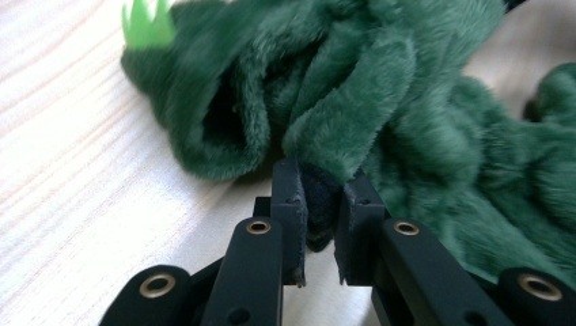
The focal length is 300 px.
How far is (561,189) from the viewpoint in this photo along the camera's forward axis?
94mm

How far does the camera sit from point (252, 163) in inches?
3.68

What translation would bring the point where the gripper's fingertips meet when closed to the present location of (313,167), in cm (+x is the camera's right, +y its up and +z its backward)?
(-0.2, 0.6, 2.6)

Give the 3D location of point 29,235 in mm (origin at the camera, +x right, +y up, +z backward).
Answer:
(-97, -27, -109)

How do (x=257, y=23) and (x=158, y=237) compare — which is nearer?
(x=257, y=23)

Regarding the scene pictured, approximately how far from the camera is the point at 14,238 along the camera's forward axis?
0.11 meters

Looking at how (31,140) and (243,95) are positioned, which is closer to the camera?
(243,95)

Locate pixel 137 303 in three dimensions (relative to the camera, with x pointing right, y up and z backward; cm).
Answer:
(-2.7, -2.5, -5.2)

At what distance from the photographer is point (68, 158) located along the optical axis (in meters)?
0.12

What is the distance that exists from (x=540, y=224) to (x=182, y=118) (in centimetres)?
12.0

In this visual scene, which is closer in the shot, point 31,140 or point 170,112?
point 170,112

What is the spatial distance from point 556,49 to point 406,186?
19.7cm

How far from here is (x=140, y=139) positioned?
13.1cm

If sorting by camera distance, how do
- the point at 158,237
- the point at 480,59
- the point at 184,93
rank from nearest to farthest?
the point at 184,93
the point at 158,237
the point at 480,59

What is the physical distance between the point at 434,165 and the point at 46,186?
0.15m

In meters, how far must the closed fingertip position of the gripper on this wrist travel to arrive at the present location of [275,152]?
0.02

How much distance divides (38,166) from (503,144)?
0.18 metres

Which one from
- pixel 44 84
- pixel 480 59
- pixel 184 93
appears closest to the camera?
pixel 184 93

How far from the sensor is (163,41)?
0.09 metres

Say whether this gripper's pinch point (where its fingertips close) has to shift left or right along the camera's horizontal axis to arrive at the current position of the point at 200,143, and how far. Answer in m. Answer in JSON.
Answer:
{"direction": "left", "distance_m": 0.036}

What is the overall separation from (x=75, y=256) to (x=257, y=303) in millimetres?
95

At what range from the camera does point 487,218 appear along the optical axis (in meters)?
0.10

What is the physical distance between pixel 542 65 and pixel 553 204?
0.15 metres

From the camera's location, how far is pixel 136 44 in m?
0.10

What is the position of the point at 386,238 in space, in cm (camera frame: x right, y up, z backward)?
(2.3, -1.7, -6.8)

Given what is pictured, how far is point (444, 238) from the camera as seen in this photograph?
0.09 m

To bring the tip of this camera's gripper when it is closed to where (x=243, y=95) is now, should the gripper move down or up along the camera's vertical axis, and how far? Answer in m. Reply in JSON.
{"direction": "up", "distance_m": 0.027}
